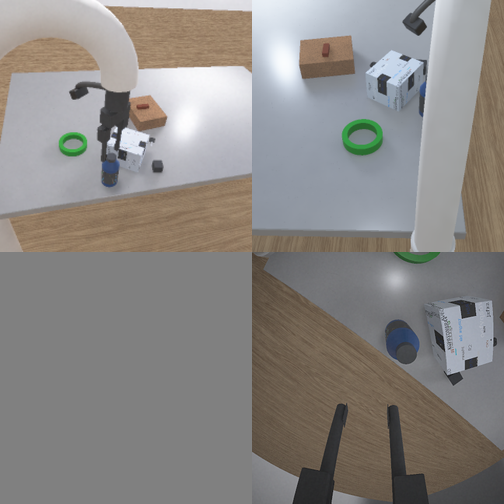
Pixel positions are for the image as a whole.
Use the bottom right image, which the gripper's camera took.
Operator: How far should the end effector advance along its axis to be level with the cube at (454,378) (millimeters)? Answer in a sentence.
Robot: Projected onto the approach axis, the distance from the fingertips to the cube at (454,378) comes to 160 millimeters.
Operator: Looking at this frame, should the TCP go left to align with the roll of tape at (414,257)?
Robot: nope
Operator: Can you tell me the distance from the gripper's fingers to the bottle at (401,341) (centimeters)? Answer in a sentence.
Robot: The bottle at (401,341) sits 11.0 centimeters from the gripper's fingertips.
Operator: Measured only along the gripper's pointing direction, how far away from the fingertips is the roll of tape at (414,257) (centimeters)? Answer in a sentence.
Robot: Measured along the approach axis, the fingertips are short of the roll of tape at (414,257) by 17.4 centimeters.
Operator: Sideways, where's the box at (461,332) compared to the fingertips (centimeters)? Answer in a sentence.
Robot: Seen from the wrist camera, the box at (461,332) is offset from the fingertips by 15.2 centimeters right.
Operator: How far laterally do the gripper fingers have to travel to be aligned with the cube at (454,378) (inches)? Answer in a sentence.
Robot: The lateral move that lines the hand up with the cube at (454,378) is 7.8 inches right.
